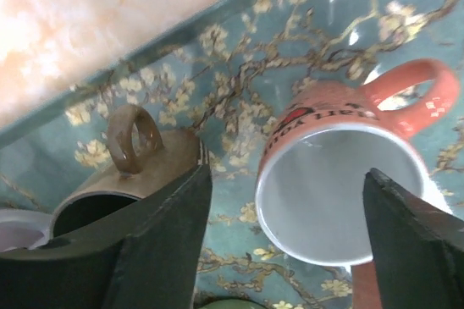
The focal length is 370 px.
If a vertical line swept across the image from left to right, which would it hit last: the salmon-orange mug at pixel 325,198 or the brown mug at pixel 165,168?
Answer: the salmon-orange mug
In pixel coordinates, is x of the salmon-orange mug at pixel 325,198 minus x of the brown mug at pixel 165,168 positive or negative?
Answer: positive
